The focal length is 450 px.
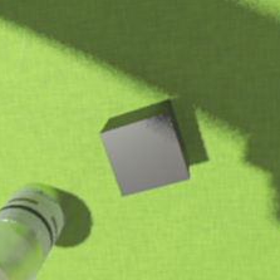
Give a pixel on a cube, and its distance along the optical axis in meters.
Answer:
[146, 148], 0.329 meters

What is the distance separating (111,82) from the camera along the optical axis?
14.57 inches

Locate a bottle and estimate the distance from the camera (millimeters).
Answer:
[13, 246], 304 millimeters

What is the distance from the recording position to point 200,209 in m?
0.39

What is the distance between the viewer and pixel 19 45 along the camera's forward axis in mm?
367

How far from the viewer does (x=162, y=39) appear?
0.36 metres

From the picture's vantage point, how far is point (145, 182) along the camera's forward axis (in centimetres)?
33.6

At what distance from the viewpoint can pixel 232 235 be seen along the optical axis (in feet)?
1.30

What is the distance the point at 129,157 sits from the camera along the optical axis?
332 millimetres

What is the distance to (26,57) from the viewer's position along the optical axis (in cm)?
36.9

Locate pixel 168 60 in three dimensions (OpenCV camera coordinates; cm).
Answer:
(2.1, -6.1, 36.2)

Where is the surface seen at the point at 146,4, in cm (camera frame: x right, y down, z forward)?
(0.3, -10.2, 35.2)
